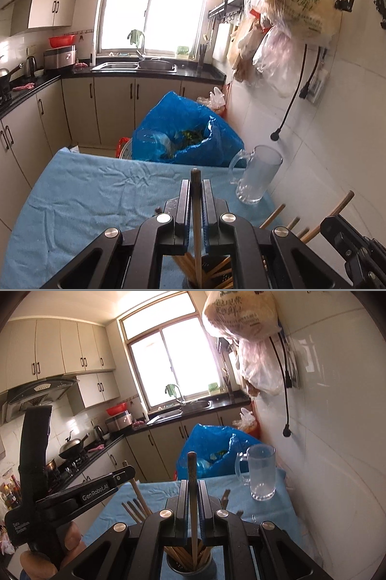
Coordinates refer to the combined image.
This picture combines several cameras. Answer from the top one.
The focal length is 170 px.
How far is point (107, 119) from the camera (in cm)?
137.2
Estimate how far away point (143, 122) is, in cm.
65.4
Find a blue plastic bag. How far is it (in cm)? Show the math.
Position in the image: (184, 127)
Edges: (139, 124), (237, 133)
Apparent size = √((237 - 139)² + (133 - 124)²) = 98 px
Physical size ≈ 42.3 cm
Depth = focal length · physical size / apparent size = 170 · 42.3 / 98 = 73.4 cm
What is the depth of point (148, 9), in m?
1.375
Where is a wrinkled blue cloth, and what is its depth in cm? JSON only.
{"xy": [87, 199], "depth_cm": 34.6}
